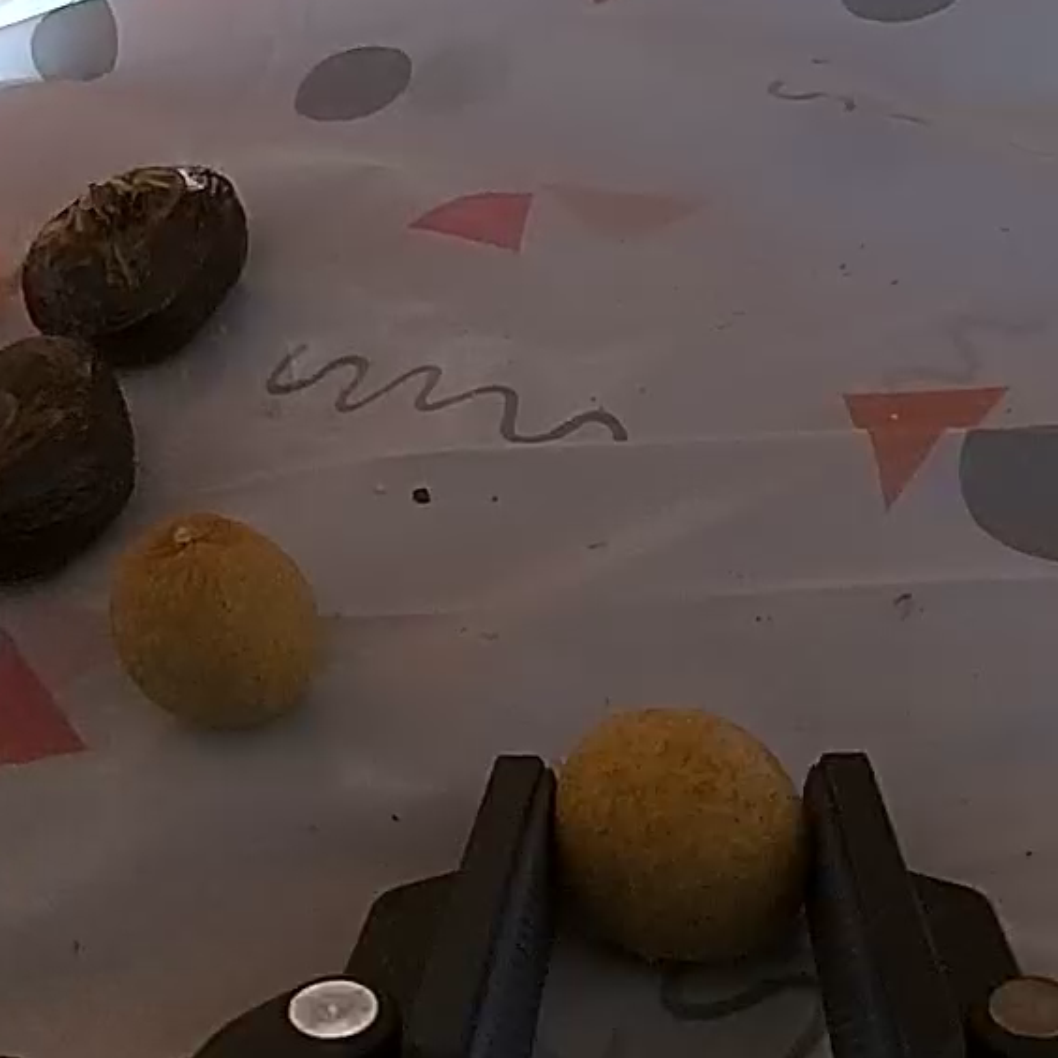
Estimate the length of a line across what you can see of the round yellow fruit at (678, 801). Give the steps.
True span ≈ 2.6 cm
Opposite edges: (674, 709), (687, 969)
Span in the image = √((687 - 674)² + (969 - 709)²) = 260 px
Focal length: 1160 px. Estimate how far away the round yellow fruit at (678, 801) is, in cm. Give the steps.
Distance = focal length × true span / span in the image = 1160 × 2.6 / 260 = 11.6 cm
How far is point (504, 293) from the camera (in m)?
0.199
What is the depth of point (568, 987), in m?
0.110
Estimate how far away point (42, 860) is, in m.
0.121
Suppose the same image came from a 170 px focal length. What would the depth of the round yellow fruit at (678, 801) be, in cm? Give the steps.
Distance = focal length × true span / span in the image = 170 × 2.6 / 260 = 1.7 cm
